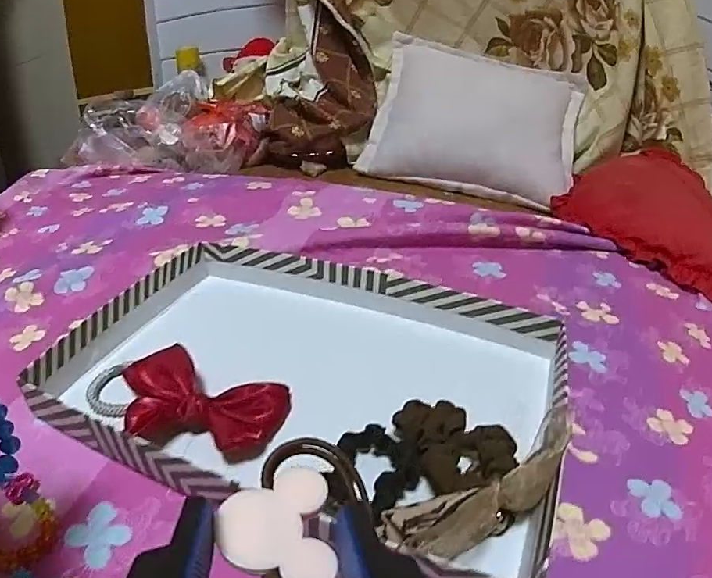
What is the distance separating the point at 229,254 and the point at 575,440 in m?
0.33

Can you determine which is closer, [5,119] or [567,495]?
[567,495]

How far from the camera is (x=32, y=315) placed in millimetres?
393

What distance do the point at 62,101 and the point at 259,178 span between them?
3.686 feet

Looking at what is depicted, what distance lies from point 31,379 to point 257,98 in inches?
35.79

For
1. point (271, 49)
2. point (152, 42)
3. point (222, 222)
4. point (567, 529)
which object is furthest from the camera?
point (152, 42)

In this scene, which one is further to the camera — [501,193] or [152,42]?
[152,42]

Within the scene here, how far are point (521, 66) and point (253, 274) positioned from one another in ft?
2.67

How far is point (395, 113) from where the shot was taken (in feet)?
3.05

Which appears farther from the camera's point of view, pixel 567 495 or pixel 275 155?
pixel 275 155

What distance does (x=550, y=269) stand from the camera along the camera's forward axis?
51.6 centimetres

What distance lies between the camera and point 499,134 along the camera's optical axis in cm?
84.5

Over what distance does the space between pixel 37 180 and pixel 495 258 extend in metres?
0.83

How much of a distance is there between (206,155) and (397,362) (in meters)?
0.70

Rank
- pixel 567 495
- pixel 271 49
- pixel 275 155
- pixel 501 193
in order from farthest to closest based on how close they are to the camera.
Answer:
pixel 271 49, pixel 275 155, pixel 501 193, pixel 567 495

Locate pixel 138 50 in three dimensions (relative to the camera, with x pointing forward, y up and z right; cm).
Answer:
(119.5, 74.5, -58.8)

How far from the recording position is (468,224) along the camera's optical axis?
1.754 feet

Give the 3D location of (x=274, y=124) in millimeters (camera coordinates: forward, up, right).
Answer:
(943, 345, -153)

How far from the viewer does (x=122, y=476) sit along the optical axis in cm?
23.7

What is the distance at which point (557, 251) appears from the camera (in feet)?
1.85

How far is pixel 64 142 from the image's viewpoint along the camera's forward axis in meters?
1.44

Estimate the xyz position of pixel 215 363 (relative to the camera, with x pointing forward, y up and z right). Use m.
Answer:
(0.334, -0.053, -0.102)

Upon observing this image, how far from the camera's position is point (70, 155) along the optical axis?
3.181ft
